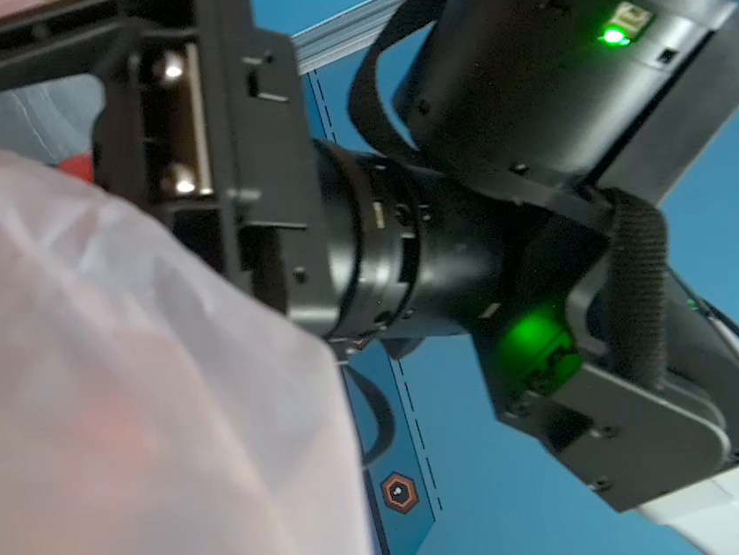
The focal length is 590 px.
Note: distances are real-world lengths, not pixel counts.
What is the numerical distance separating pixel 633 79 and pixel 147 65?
0.12m

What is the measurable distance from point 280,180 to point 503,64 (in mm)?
75

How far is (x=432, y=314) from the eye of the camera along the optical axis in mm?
191

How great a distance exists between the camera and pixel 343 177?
16.7 cm

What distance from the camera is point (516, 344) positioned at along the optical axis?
0.20m

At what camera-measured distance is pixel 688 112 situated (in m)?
0.17

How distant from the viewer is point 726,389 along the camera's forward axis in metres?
0.22

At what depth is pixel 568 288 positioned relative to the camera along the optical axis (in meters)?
0.20

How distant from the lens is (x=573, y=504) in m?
0.83

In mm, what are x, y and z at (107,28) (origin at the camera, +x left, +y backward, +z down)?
(46, -95, -42)

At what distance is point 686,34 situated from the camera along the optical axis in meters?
0.16

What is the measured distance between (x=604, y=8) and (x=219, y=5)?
0.296 ft

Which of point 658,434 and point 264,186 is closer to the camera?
point 264,186

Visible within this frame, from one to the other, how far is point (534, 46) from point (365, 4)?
807 mm

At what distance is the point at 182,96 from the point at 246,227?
0.03 meters

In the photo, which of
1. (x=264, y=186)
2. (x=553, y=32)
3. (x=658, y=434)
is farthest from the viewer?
(x=658, y=434)

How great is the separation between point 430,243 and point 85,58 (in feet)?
0.36

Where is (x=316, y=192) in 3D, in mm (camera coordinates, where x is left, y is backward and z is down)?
(12, -127, -17)

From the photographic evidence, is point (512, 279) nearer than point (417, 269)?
No

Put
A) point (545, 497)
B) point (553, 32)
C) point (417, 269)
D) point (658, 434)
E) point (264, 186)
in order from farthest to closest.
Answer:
point (545, 497) > point (658, 434) > point (417, 269) > point (553, 32) > point (264, 186)

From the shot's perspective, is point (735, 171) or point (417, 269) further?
point (735, 171)

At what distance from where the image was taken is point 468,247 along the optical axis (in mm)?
193

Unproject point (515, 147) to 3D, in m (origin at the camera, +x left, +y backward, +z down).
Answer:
(-0.035, -0.171, -0.032)
